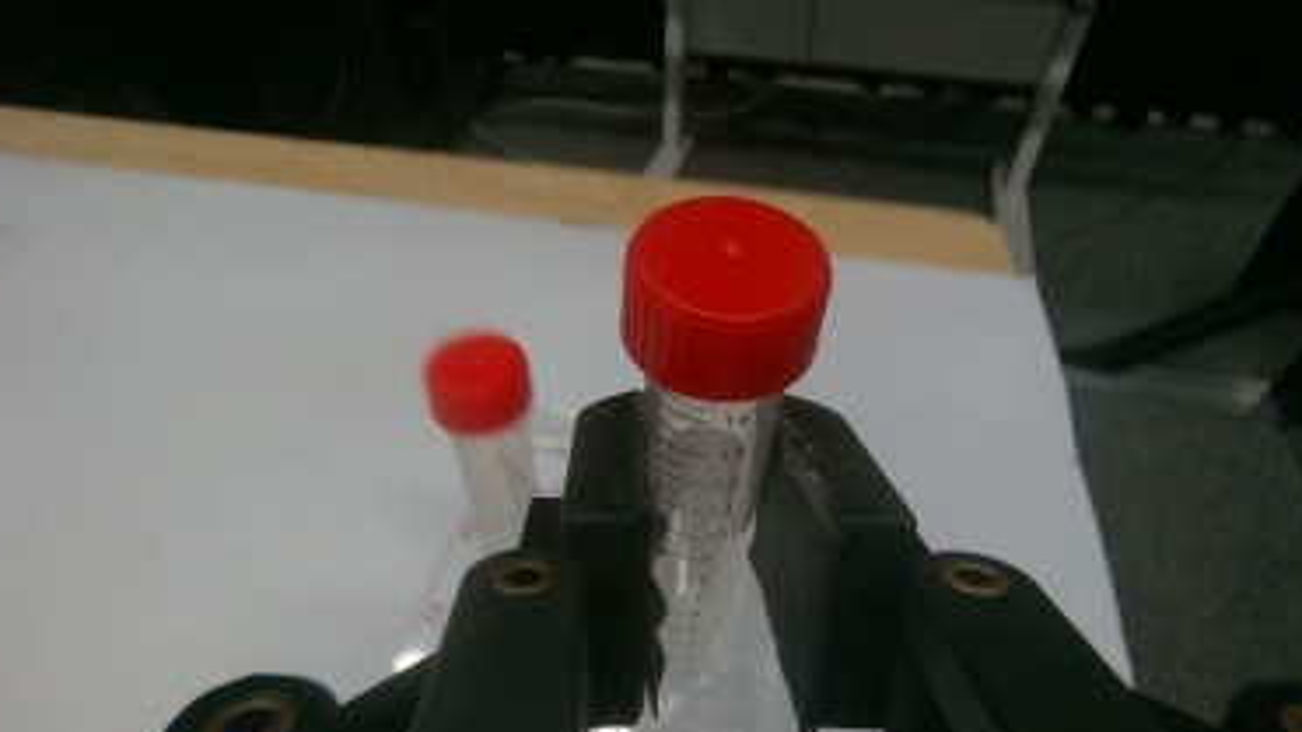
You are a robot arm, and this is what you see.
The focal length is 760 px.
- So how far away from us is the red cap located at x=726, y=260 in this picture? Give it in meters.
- 0.06 m.
